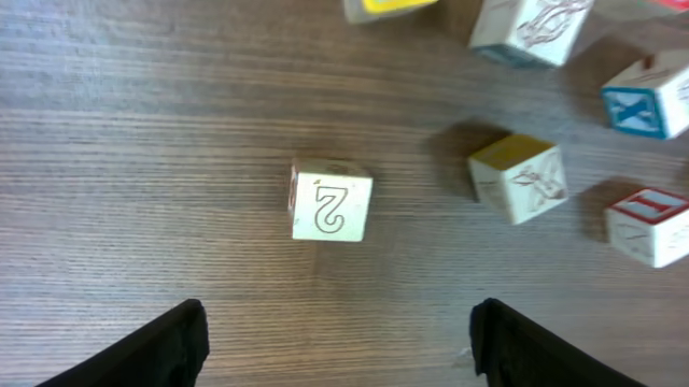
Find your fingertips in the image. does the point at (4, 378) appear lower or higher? lower
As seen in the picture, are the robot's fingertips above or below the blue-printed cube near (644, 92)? below
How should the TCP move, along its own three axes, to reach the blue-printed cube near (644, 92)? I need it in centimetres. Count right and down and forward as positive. 14.0, -4.4, 9.6
